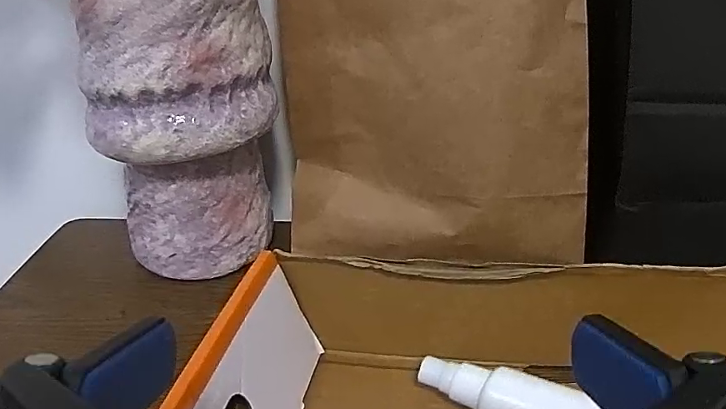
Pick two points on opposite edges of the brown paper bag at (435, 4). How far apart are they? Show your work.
Physical span: about 20.2 cm
Opposite edges: (278, 10), (583, 0)
Span in pixels = sqrt((583 - 278)^2 + (10 - 0)^2) = 305 px
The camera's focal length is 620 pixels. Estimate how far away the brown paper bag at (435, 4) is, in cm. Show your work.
Distance = focal length * physical span / span in pixels = 620 * 20.2 / 305 = 41.1 cm
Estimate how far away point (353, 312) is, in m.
0.317
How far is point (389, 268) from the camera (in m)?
0.303
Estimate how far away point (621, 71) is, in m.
0.343
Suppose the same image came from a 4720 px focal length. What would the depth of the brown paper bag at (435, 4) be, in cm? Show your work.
Distance = focal length * physical span / span in pixels = 4720 * 20.2 / 305 = 312.6 cm
